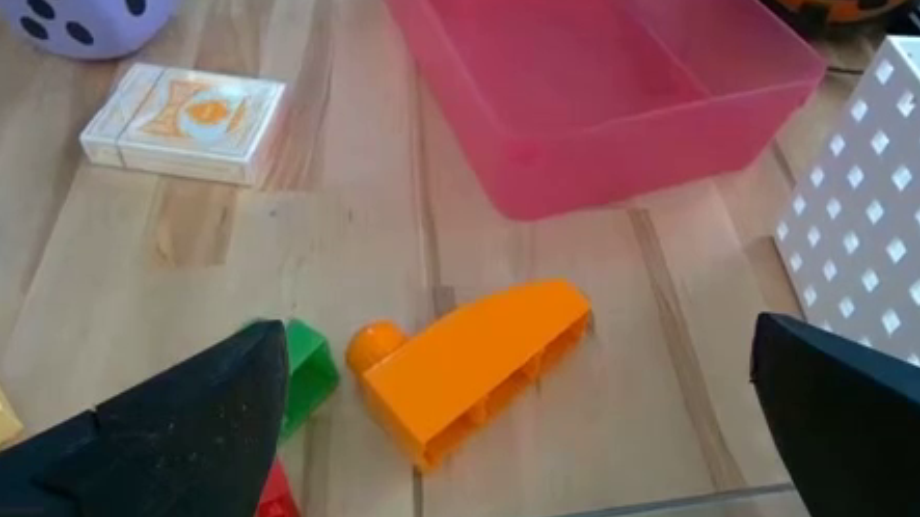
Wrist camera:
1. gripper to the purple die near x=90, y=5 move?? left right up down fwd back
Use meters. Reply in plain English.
The end effector reaches the purple die near x=90, y=5 with its fingertips after moving 0.227 m to the left, 0.047 m up and 0.305 m forward.
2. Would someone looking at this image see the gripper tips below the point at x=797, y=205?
Yes.
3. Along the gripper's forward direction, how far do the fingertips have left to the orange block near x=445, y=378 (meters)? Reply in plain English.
Depth-wise, along the approach, the orange block near x=445, y=378 lies in front of the fingers by 0.133 m.
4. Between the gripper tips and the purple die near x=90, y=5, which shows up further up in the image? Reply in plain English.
In the image, the purple die near x=90, y=5 appears further up.
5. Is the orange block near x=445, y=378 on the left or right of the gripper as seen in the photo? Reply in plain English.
Relative to the gripper, the orange block near x=445, y=378 is on the left.
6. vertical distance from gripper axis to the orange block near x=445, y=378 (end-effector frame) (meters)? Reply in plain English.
According to the wrist camera, the orange block near x=445, y=378 sits relative to the claw's center line at 0.087 m down.
